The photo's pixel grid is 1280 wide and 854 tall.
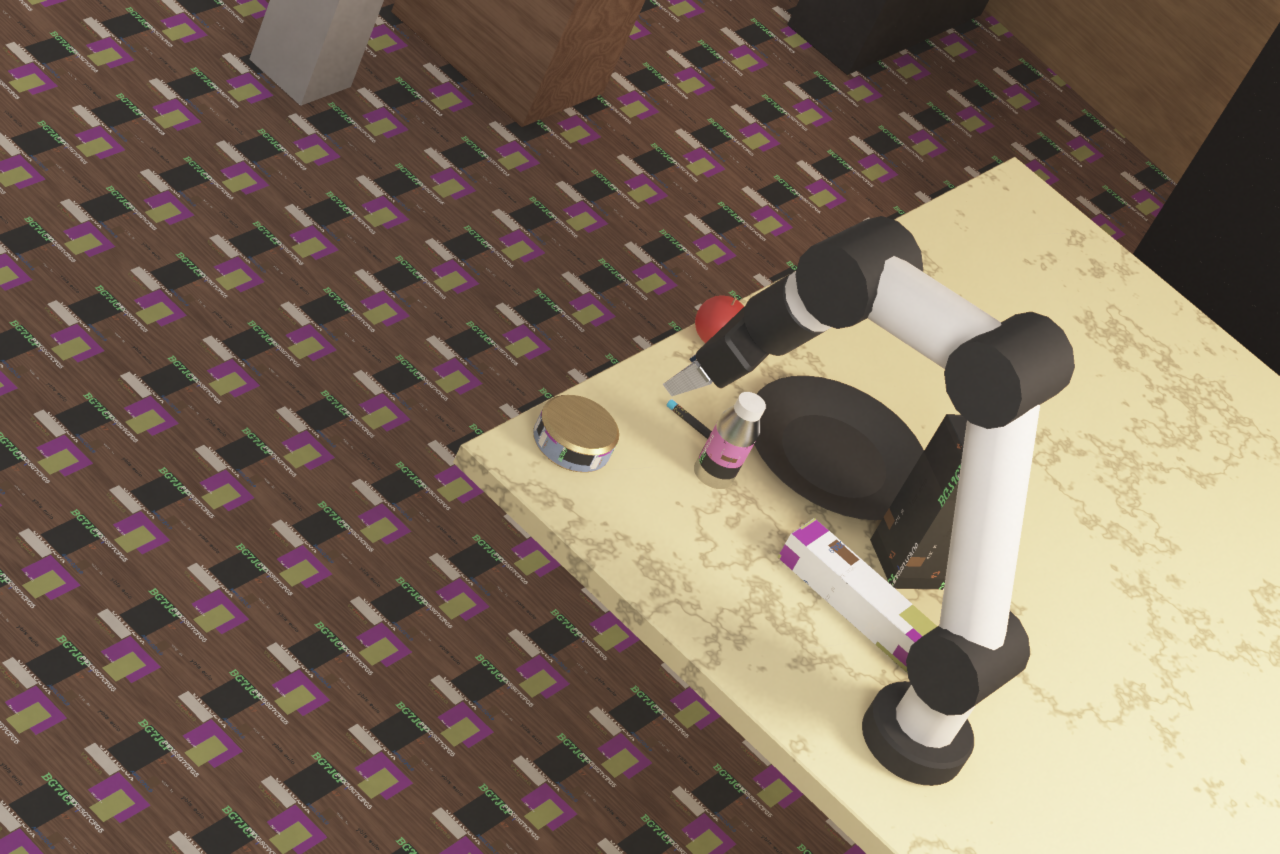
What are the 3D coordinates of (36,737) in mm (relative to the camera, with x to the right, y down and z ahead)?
(-735, 378, 3601)

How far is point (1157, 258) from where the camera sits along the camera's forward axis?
170.42 inches

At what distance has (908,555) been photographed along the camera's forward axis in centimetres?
305.8

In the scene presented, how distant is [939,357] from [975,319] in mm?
49

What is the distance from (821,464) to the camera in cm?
318.2

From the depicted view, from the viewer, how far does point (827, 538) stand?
3046 millimetres

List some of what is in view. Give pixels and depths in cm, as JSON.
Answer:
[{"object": "can", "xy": [576, 433], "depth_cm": 302.5}, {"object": "bottle", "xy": [730, 442], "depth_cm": 305.4}]

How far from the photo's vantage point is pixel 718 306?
3.23 m

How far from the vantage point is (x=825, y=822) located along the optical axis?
3981mm

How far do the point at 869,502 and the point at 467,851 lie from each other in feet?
2.81

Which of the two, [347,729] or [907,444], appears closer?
[907,444]

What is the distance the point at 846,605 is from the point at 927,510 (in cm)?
12.8

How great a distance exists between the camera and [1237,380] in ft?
11.77

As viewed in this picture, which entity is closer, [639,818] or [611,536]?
[611,536]

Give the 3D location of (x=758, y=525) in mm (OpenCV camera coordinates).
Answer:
(124, 103, 3081)

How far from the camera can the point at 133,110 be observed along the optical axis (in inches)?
177.59

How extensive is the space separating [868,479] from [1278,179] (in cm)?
123.3

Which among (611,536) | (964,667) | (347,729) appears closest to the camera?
(964,667)
